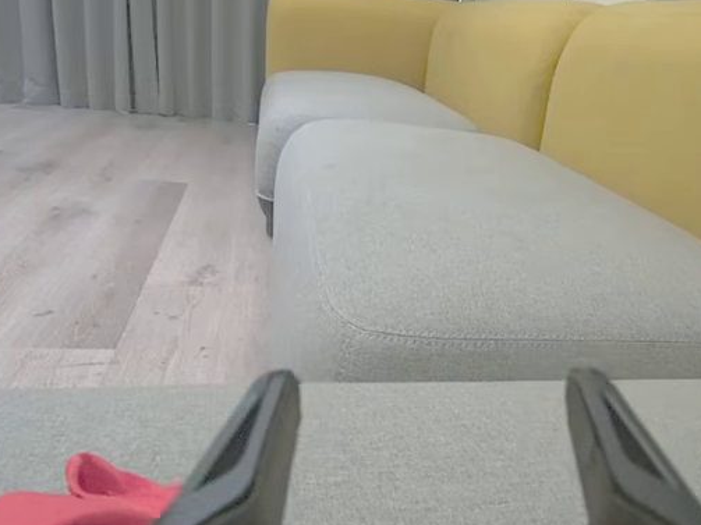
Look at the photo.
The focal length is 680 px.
If you measured straight from the spot at column 455, row 166 to the spot at column 0, row 52 with a ruler, what would you get? Answer: About 2.95 meters
Compute the depth of the spot at column 287, row 185 in camera coordinates. Answer: About 1.14 meters
Find which of the spot at column 159, row 291 and the spot at column 455, row 166 lies farther from the camera. Answer: The spot at column 159, row 291
